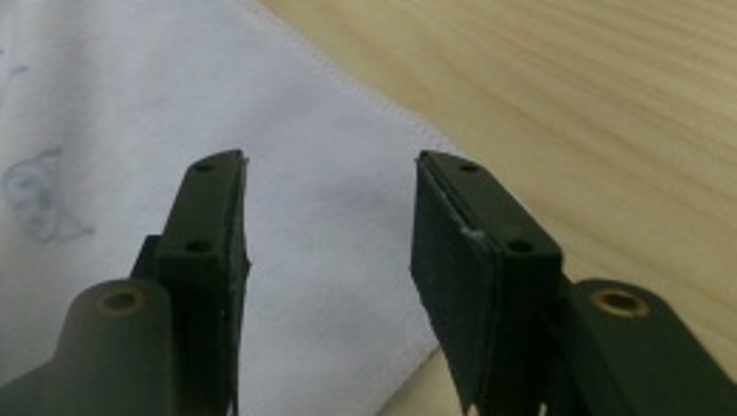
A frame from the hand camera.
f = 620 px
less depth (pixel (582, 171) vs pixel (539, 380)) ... pixel (539, 380)
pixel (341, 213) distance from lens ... 6.5 inches
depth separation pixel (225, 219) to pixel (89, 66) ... 4.1 inches
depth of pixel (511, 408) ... 3.2 inches
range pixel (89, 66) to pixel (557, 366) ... 6.6 inches
